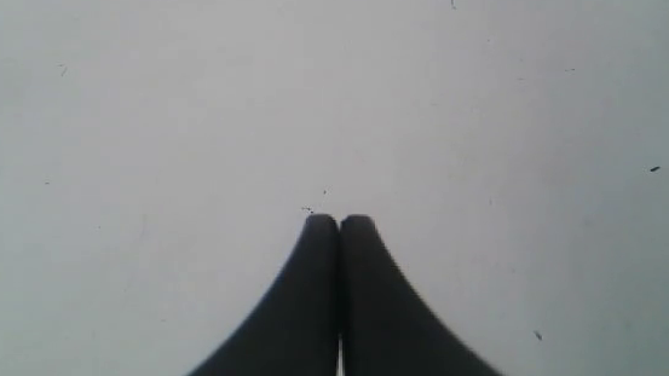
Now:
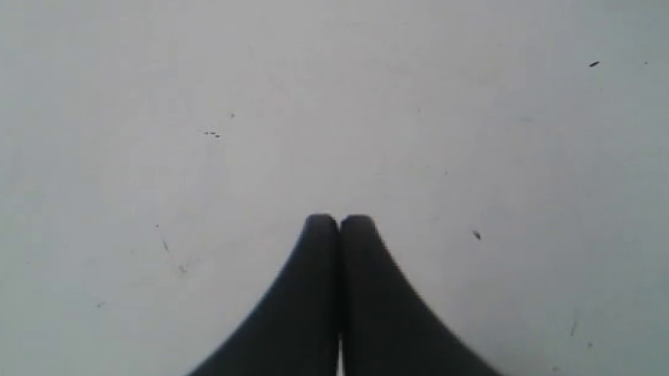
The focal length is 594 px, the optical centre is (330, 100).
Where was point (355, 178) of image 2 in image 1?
[432, 267]
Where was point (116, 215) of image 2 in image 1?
[231, 281]
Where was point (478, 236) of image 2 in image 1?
[539, 337]
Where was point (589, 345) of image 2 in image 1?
out of view
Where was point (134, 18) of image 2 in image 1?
[236, 80]
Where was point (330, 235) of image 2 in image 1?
on the gripper
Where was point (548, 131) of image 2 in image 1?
[608, 236]
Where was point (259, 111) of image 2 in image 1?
[348, 189]
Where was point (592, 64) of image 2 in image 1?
[653, 169]
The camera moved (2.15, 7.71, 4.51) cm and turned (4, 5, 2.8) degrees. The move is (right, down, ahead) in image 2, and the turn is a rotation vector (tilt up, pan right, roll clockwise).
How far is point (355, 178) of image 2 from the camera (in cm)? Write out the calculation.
Match in image 1: (432, 267)
Lens distortion: small
Corrected for the turn = (432, 267) rotated by (-4, -5, -2.8) degrees = (390, 306)
Disparity in y = 306 - 178 = 128 px
Pixels from centre = 306 - 100 = 206 px
Depth = (focal length * move down - pixels from centre * move ahead) / disparity = (594 * 7.71 - 206 * 4.51) / 128 = (4579.74 - 929.06) / 128 = 3650.68 / 128 = 28.5 cm
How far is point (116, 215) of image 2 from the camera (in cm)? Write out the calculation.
Match in image 1: (231, 281)
Lens distortion: small
Corrected for the turn = (231, 281) rotated by (-4, -5, -2.8) degrees = (184, 337)
Disparity in y = 337 - 215 = 122 px
Pixels from centre = 337 - 100 = 237 px
Depth = (focal length * move down - pixels from centre * move ahead) / disparity = (594 * 7.71 - 237 * 4.51) / 122 = (4579.74 - 1068.87) / 122 = 3510.87 / 122 = 28.8 cm
